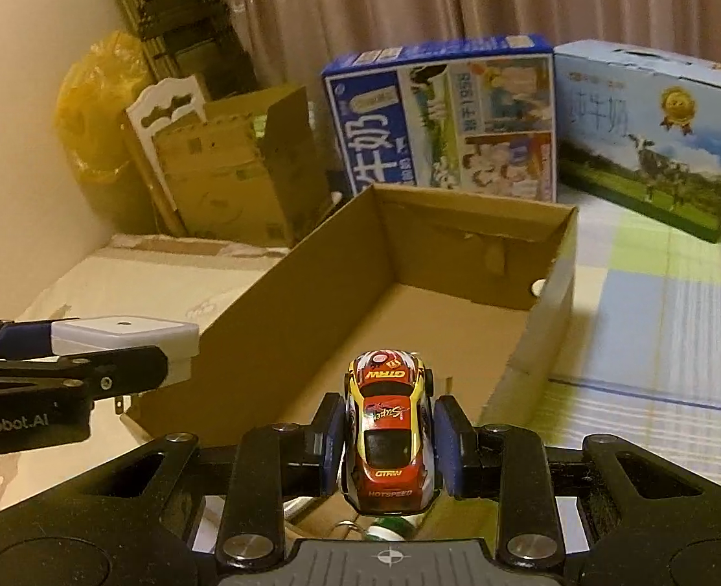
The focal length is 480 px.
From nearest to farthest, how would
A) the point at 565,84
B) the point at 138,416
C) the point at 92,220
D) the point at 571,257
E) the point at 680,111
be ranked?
1. the point at 138,416
2. the point at 571,257
3. the point at 680,111
4. the point at 565,84
5. the point at 92,220

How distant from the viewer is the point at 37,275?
1.373 m

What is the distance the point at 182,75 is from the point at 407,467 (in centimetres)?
182.5

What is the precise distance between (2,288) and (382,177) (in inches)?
53.79

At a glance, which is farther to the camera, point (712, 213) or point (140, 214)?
point (140, 214)

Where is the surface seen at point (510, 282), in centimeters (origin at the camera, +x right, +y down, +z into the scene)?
(14.6, -1.0, 46.0)

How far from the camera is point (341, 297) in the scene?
18.96 inches

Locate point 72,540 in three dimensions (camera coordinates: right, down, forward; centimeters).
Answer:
(-4.1, 3.4, 5.2)

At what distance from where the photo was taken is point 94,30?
133.3 cm

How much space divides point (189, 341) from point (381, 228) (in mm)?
328

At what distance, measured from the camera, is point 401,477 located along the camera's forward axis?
11.9cm

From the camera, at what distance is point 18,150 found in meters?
1.219

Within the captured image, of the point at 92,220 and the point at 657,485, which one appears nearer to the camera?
the point at 657,485

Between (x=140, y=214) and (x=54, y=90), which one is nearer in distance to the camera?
(x=54, y=90)

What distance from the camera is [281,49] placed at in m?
1.731

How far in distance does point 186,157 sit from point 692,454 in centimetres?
132.4

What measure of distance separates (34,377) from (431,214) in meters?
0.390

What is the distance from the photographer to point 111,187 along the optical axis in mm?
1501

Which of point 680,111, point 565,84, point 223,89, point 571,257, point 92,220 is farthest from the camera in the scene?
point 223,89

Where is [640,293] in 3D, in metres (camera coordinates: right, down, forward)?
(0.295, 0.001, 0.451)

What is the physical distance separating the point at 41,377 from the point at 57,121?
5.142 ft

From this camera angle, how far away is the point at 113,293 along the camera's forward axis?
4.217ft

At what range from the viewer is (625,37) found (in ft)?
3.733
